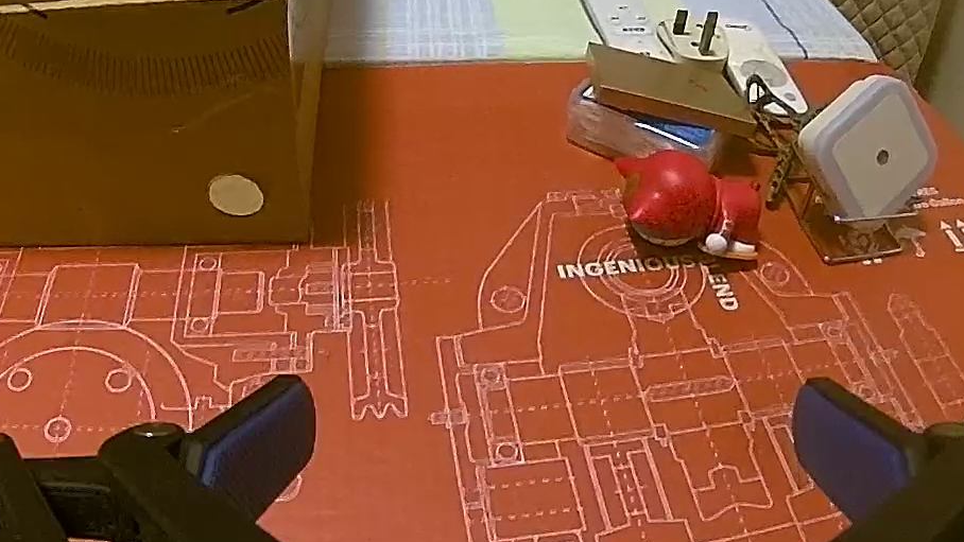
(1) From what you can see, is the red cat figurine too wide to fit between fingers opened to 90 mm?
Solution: nope
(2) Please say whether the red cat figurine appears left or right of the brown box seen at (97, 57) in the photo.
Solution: right
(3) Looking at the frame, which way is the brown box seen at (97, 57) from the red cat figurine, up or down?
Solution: up
